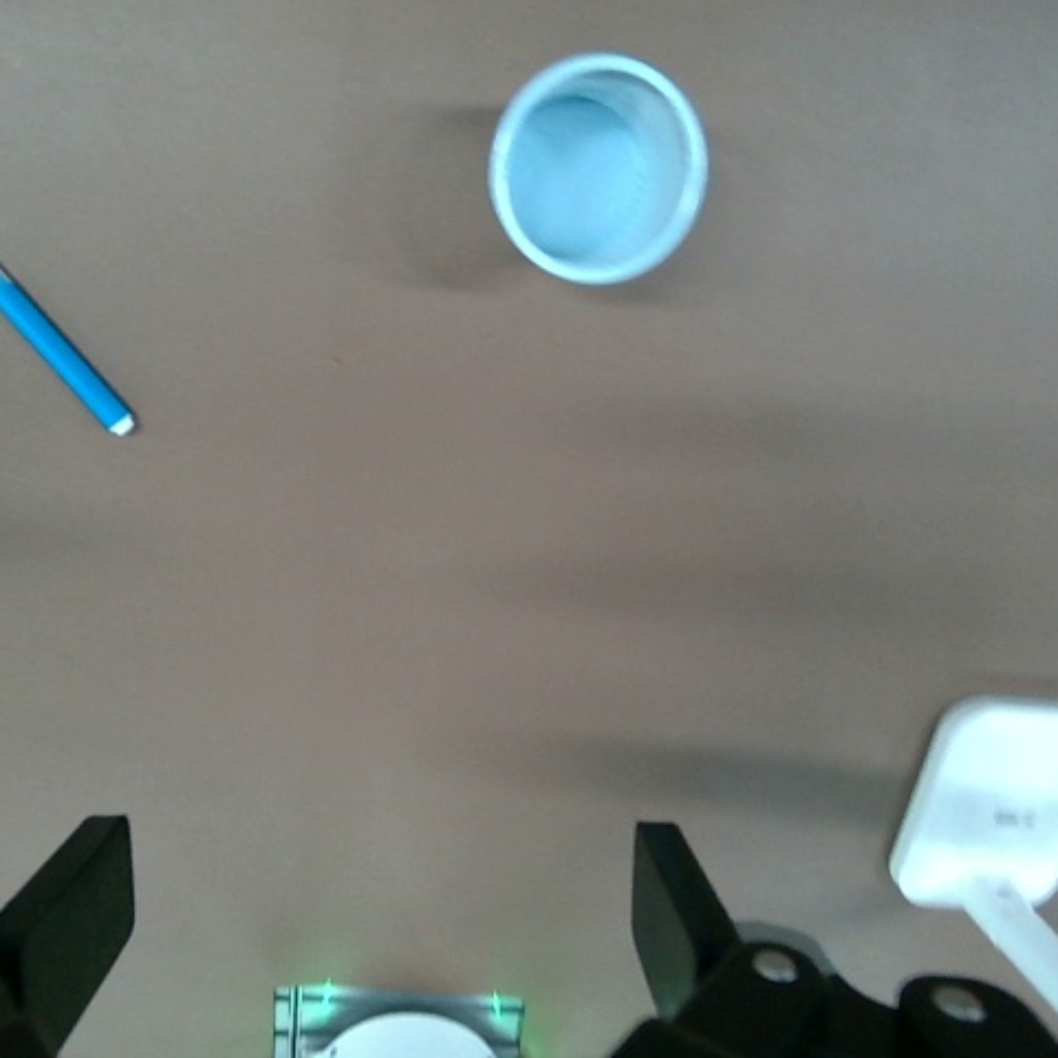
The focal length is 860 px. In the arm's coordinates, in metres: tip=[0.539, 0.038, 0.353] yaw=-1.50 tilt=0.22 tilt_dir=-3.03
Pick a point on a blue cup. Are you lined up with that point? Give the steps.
Blue cup: pixel (598, 168)
Spot straight below the gripper: (417, 432)
Error right in the image ~ 0.098 m
Error up in the image ~ 0.142 m
Image right, in the arm's axes = (cos(yaw), sin(yaw)) = (cos(-1.50), sin(-1.50)) = (0.071, -0.997)
Image up, in the arm's axes = (-sin(yaw), cos(yaw)) = (0.997, 0.071)
Move = error right * image right + error up * image up = 0.098 * (0.071, -0.997) + 0.142 * (0.997, 0.071) = (0.149, -0.088) m
Target = tip + move = (0.539, 0.038) + (0.149, -0.088) = (0.688, -0.050) m
Length of the move = sqrt(0.149**2 + (-0.088)**2) = 0.173 m
Lined up (within 0.02 m)? 0.173 >= 0.02, so no
